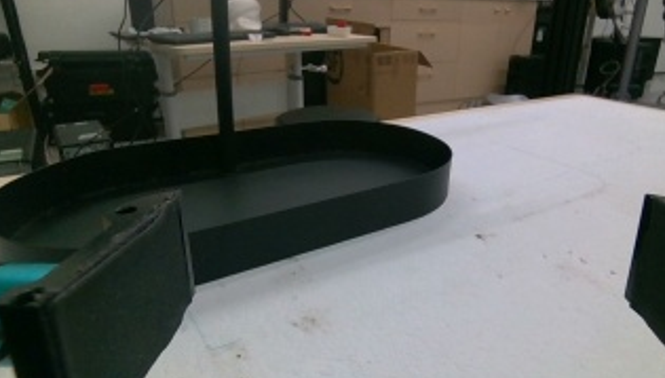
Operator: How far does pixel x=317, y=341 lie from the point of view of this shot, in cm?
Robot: 19.8 centimeters.
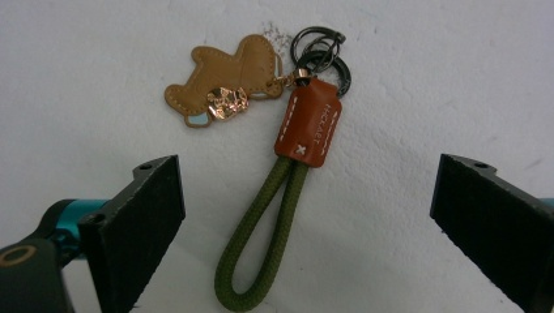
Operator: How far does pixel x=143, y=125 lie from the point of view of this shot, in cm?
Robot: 13.4 centimeters.
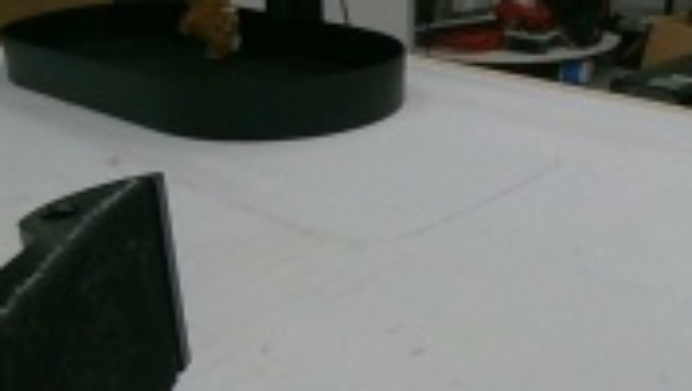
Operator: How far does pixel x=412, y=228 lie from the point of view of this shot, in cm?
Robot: 33.1 centimeters.
